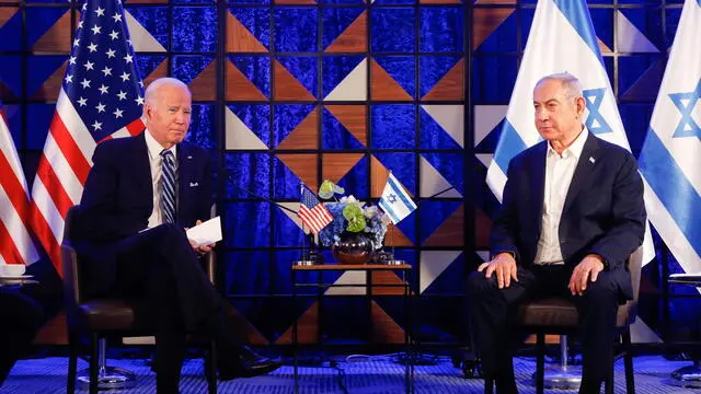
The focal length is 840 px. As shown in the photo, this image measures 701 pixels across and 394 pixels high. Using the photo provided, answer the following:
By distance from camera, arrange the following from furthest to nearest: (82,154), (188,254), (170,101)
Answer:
(82,154), (170,101), (188,254)

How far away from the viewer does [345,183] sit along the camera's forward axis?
5699mm

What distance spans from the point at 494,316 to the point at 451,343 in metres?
2.08

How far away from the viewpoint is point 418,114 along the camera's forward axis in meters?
5.70

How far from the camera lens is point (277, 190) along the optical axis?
5676mm

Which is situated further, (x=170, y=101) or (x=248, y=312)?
(x=248, y=312)

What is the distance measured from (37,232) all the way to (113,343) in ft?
3.26

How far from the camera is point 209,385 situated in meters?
3.59

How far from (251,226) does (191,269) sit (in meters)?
2.21

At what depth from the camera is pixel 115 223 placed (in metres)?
3.85

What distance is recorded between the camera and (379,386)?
15.0 feet

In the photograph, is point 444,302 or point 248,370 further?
point 444,302

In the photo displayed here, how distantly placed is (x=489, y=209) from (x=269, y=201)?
147 centimetres

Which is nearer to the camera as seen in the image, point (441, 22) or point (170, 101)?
point (170, 101)

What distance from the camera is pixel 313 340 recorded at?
5676mm

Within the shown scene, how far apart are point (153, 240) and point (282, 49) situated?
252cm

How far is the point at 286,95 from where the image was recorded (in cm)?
569

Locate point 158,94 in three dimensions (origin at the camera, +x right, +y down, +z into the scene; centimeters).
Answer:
(-95, -51, 419)

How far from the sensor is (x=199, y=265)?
11.9 ft

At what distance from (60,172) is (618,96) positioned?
3635 mm

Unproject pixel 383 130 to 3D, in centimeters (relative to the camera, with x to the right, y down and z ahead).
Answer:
(23, -45, 571)

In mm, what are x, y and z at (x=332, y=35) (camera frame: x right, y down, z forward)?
(-122, -1093, 5711)

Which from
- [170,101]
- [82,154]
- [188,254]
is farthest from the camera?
[82,154]
